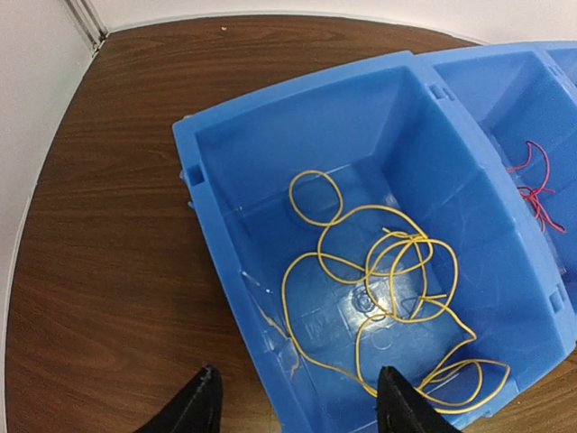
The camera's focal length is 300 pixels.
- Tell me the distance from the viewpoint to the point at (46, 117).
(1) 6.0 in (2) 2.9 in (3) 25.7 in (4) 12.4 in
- (4) 12.4 in
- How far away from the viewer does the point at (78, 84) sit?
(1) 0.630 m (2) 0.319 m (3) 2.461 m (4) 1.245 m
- (2) 0.319 m
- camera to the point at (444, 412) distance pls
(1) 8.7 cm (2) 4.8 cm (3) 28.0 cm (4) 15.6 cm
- (4) 15.6 cm
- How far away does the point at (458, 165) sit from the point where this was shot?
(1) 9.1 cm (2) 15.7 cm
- (2) 15.7 cm
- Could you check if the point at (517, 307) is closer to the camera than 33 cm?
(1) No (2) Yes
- (2) Yes
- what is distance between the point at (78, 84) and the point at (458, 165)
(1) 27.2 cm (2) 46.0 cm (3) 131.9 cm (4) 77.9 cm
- (2) 46.0 cm
